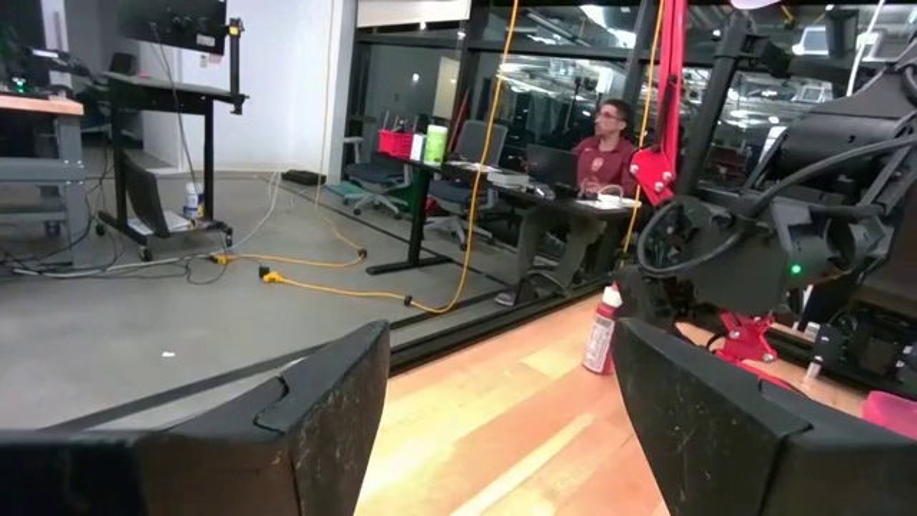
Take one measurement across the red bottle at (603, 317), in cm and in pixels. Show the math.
True size ≈ 9.6 cm
Edge pixels: (598, 372), (607, 287)
Apparent size = √((607 - 598)² + (372 - 287)²) = 85 px
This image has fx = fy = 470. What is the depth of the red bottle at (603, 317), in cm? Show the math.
Depth = focal length × true size / apparent size = 470 × 9.6 / 85 = 53.1 cm
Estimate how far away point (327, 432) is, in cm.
7.1
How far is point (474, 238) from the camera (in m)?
3.752
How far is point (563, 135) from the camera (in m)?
3.651
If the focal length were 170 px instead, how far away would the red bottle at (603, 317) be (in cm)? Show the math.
Depth = focal length × true size / apparent size = 170 × 9.6 / 85 = 19.2 cm
